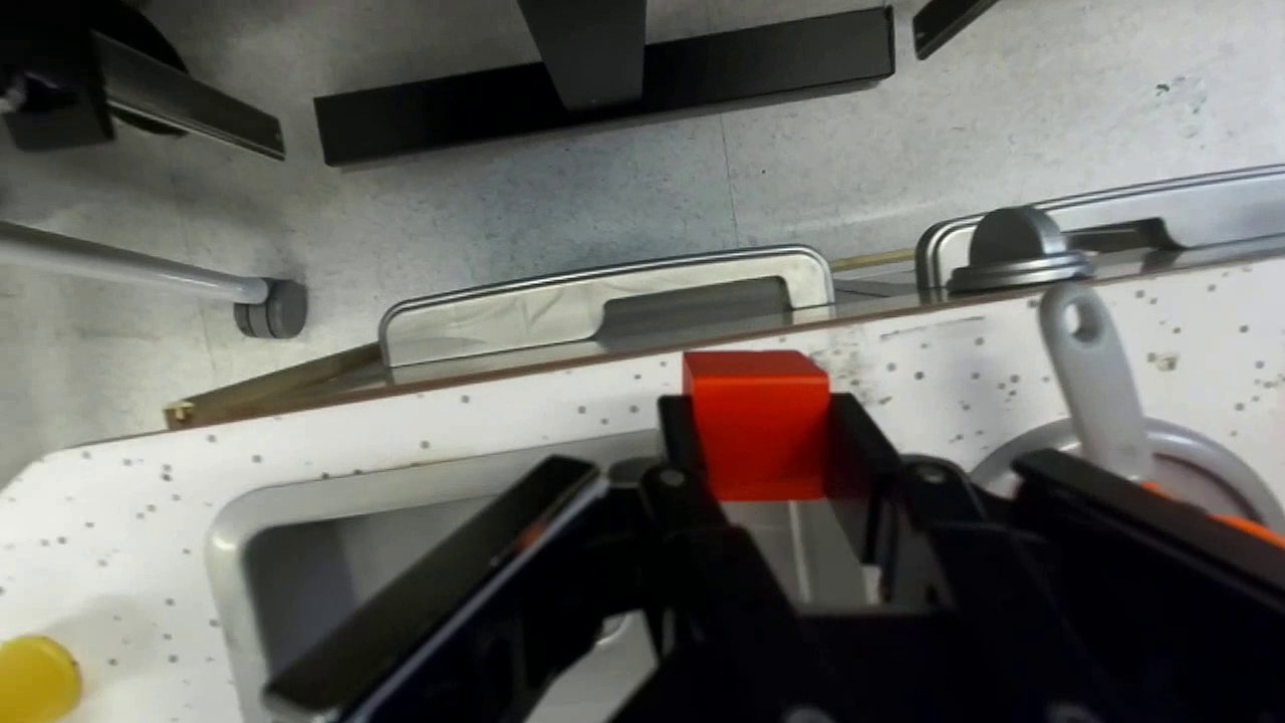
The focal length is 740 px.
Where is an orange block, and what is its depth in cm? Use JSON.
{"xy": [756, 390], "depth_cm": 16.2}
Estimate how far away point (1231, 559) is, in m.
0.104
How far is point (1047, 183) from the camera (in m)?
0.806
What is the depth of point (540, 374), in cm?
27.0
